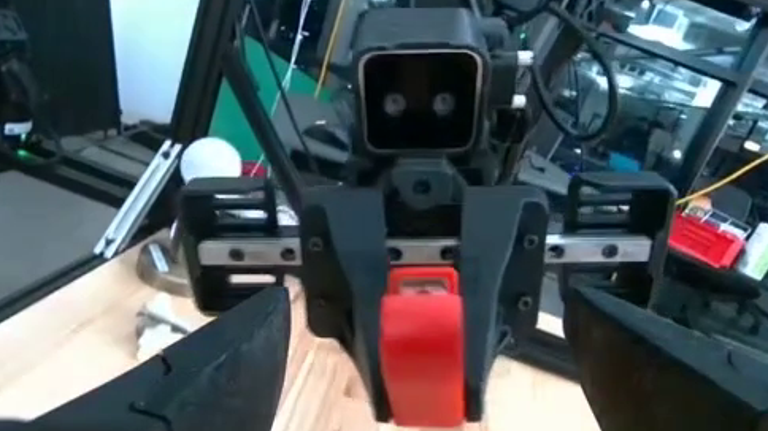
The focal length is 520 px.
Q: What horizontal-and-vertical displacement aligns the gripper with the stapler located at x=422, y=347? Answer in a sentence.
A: Adjust 0.3 centimeters to the left and 1.0 centimeters down.
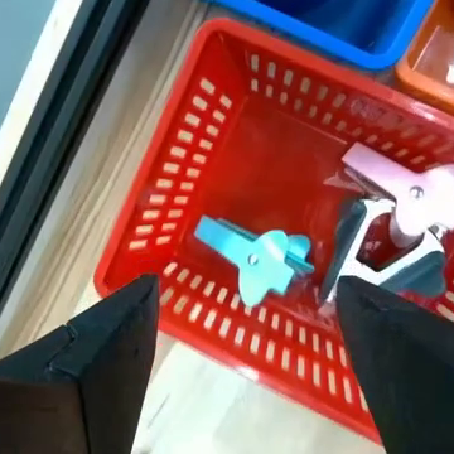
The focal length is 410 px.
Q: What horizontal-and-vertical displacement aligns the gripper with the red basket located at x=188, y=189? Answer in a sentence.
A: Adjust 2.3 centimeters to the left and 0.8 centimeters up.
